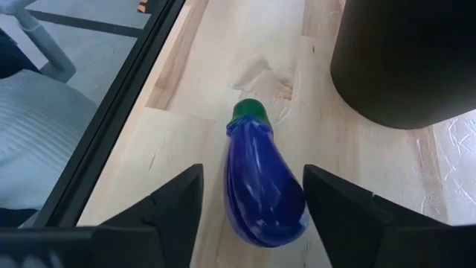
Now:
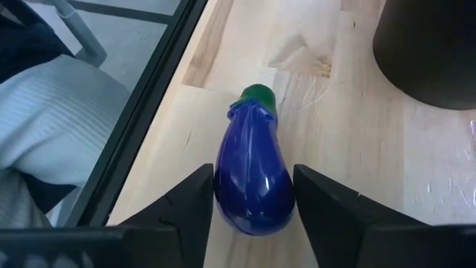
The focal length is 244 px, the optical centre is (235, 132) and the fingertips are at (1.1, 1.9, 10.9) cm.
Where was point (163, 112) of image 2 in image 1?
[127, 132]
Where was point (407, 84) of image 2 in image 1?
[361, 106]
